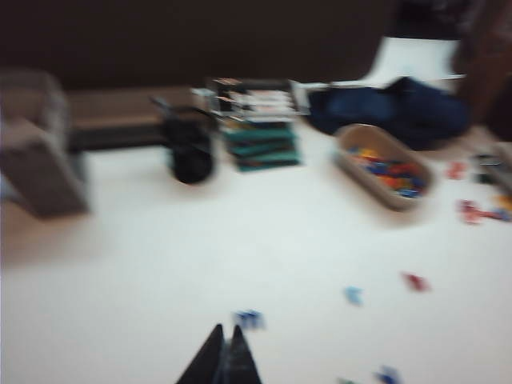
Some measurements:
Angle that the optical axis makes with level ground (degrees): 51°
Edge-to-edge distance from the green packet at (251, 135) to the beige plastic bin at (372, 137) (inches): 3.1 inches
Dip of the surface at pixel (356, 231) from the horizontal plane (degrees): 0°
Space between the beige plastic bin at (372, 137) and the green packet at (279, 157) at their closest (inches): 2.7 inches
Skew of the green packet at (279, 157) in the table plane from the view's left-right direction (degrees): 8°
